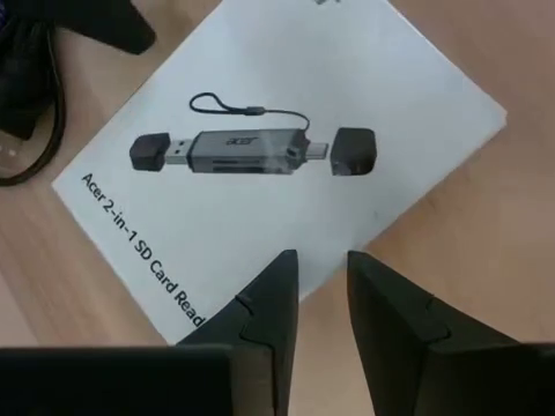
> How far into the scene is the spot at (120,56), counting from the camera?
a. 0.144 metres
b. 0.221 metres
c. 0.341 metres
a. 0.144 metres
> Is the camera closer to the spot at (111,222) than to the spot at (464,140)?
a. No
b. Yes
a. No
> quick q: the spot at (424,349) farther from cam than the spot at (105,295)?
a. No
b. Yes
a. No
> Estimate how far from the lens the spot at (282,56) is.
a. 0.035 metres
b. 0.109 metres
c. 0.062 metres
b. 0.109 metres
